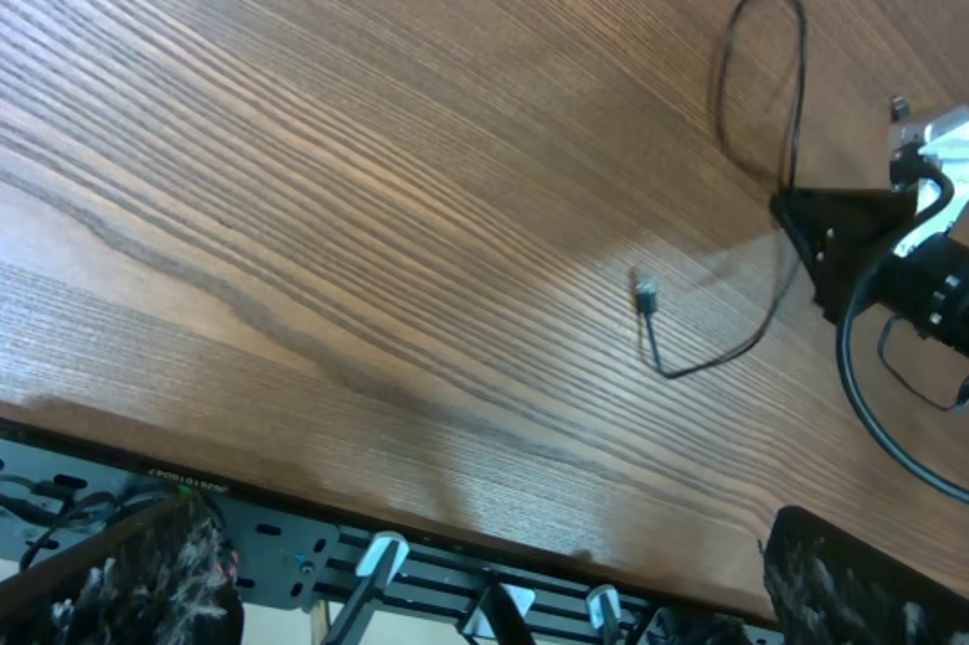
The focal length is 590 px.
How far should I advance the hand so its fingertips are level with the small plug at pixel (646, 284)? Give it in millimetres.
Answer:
333 millimetres.
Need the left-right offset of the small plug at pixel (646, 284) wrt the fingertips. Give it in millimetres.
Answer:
Right 111 millimetres.
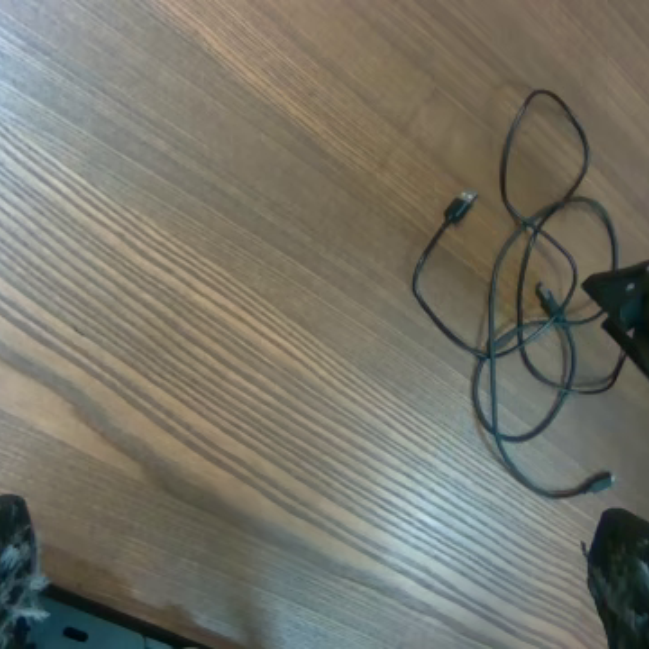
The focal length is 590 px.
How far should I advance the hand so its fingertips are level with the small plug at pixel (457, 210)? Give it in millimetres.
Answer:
400 millimetres.
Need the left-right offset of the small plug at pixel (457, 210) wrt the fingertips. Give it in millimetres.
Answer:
Right 111 millimetres.
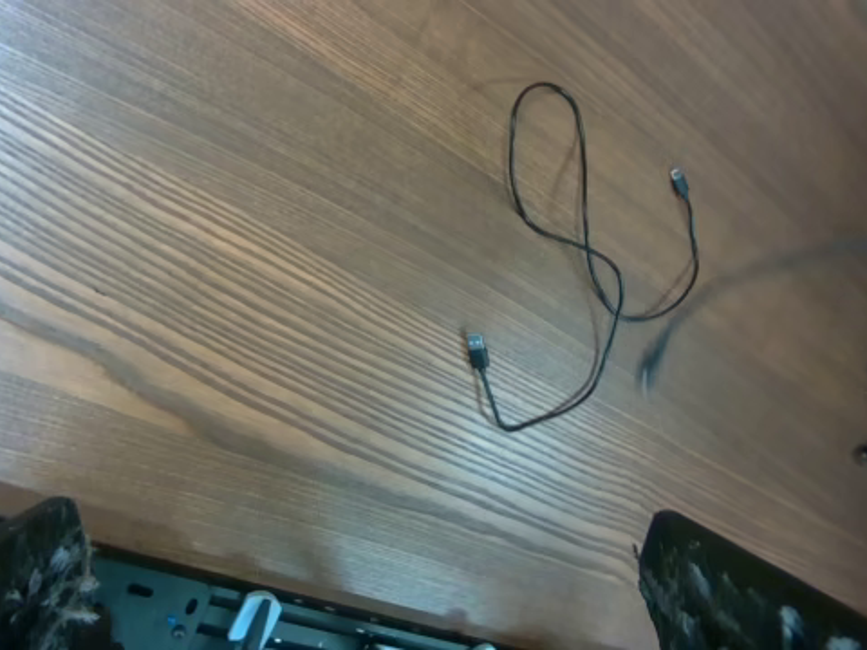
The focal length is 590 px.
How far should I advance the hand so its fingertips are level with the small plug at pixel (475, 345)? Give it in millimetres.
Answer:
342 millimetres.
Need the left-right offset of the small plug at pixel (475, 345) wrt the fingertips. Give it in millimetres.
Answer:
Right 83 millimetres.
